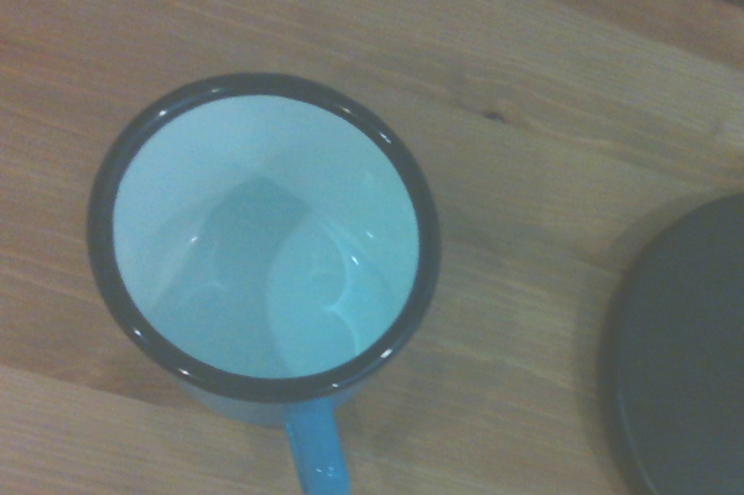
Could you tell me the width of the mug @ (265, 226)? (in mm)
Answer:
92 mm
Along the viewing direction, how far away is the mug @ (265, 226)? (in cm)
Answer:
30.1 cm
